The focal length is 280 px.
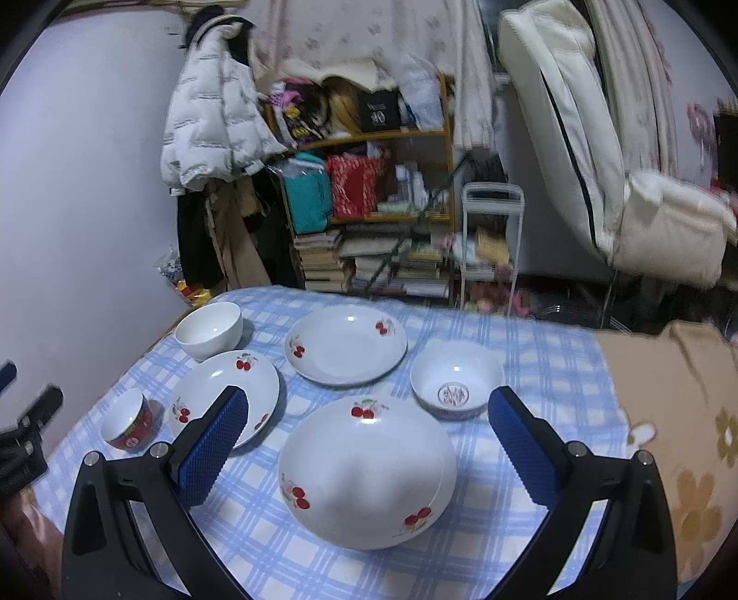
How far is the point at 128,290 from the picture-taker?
0.951 m

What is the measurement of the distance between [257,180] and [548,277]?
1479 millimetres

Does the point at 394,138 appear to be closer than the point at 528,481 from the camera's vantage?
No

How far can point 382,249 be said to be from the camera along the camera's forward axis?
1140mm

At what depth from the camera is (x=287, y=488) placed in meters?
0.243

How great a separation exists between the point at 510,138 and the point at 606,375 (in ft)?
3.557

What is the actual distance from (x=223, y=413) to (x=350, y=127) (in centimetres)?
112.1

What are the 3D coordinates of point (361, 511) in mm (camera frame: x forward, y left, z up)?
(236, 6, -208)

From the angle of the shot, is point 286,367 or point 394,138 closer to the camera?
point 286,367

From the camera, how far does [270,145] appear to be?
92.3 cm

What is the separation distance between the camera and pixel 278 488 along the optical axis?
260 millimetres

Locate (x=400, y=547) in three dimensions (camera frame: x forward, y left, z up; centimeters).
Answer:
(19.9, -3.1, -23.0)

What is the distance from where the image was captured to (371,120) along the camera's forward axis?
0.873 metres

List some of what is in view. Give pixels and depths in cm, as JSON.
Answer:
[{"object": "blue checked cloth", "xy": [531, 351], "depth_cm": 38.5}, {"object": "cluttered shelf", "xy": [369, 185], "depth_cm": 100.5}]

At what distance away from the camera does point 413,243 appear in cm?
115.2

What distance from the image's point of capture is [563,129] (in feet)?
1.484

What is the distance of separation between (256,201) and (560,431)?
4.216 feet
